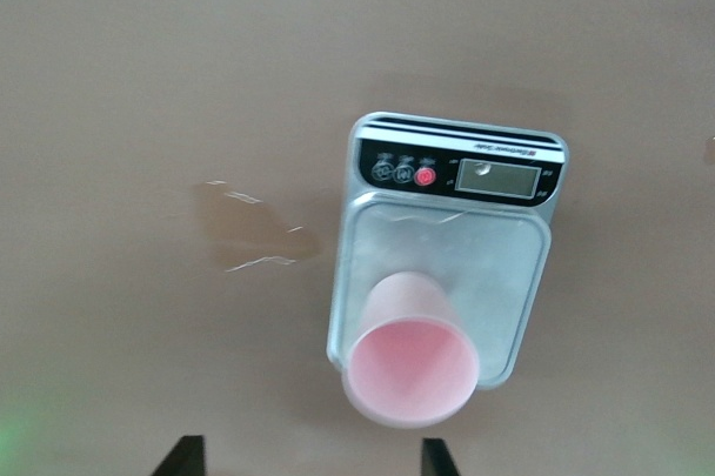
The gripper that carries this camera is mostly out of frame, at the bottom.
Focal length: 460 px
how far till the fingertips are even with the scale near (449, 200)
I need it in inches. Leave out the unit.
6.4

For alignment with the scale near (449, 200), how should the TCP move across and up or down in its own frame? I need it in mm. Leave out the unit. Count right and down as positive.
85, -106

